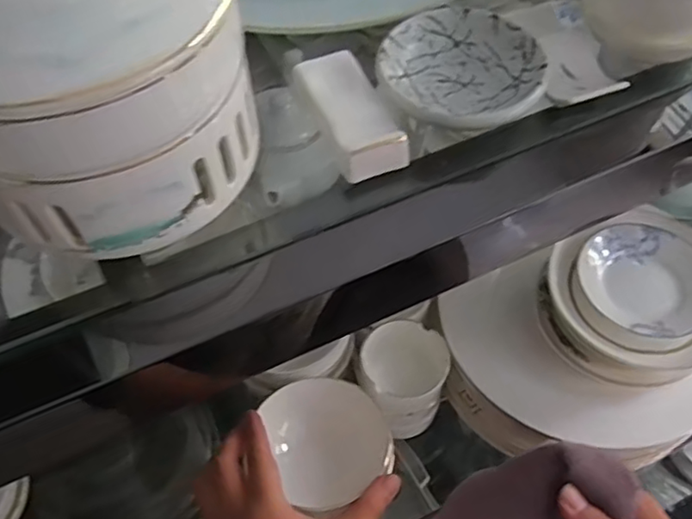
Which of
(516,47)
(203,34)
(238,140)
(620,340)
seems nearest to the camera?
(203,34)

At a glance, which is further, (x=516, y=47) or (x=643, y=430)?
(x=643, y=430)

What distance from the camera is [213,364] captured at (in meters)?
0.821

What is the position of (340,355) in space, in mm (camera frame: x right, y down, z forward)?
(-5, 85, 528)

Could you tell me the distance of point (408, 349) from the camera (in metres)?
0.537

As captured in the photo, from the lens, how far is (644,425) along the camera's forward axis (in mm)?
638

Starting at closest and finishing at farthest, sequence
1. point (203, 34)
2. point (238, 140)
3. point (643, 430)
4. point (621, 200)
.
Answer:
point (203, 34), point (238, 140), point (643, 430), point (621, 200)

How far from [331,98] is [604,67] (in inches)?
5.83

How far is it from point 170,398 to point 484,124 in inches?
13.05

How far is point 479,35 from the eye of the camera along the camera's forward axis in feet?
1.152

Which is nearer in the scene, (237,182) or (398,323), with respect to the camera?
(237,182)

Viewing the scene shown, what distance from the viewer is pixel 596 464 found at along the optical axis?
15.11 inches

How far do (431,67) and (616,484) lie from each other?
0.277 m

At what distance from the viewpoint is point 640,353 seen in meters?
0.468

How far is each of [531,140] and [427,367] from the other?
0.246 meters

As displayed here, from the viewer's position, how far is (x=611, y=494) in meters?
0.375

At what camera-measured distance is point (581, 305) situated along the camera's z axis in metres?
0.496

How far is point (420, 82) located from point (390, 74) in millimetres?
19

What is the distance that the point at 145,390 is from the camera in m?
0.488

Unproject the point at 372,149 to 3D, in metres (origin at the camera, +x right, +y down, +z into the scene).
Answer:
(0.013, -0.050, 0.303)

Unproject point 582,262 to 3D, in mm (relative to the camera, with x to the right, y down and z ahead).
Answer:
(194, 5, 508)

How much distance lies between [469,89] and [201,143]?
5.89 inches

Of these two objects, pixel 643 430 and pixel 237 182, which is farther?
pixel 643 430
